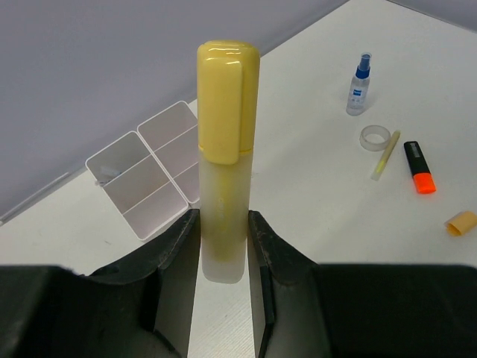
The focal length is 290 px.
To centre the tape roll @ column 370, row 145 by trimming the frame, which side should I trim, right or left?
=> left
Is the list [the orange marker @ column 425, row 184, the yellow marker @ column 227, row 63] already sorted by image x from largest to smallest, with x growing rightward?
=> yes
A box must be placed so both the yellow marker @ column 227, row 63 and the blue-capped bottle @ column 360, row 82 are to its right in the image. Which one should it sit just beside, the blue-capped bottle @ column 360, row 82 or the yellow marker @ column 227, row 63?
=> the yellow marker
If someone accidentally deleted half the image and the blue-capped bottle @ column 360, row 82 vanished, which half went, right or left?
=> right
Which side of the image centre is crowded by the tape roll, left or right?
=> right
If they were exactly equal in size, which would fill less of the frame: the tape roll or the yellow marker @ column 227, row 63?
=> the tape roll
